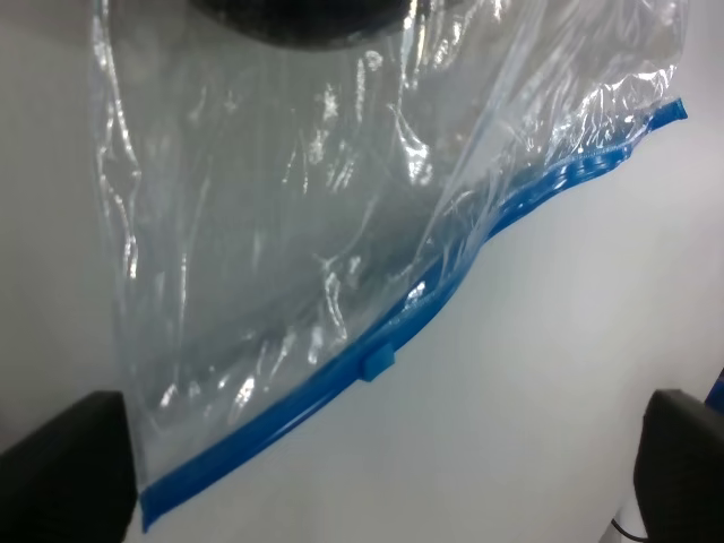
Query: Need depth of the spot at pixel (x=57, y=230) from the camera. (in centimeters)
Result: 11.4 cm.
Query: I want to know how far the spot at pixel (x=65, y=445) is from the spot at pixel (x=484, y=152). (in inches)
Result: 5.6 in.
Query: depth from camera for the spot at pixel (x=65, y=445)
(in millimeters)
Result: 98 mm.
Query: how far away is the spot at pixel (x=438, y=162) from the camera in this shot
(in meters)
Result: 0.187 m.
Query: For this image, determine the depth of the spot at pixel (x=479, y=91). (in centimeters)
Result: 19.9 cm.
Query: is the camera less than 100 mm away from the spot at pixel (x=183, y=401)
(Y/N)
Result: N.
